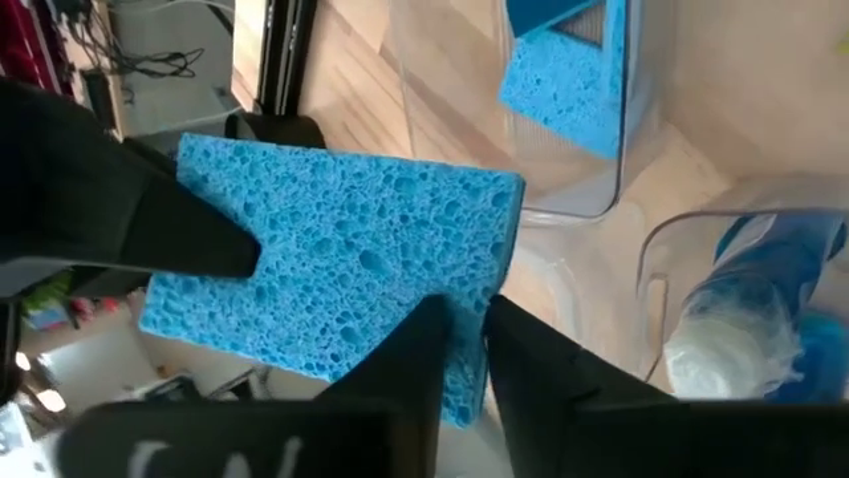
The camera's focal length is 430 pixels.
shift to point the fingers at the blue sponge @ <385, 231> (centimeters; count right and down as positive): (-2.2, -1.9)
forward reach from fingertips to the blue sponge @ <385, 231> (centimeters): 1.3
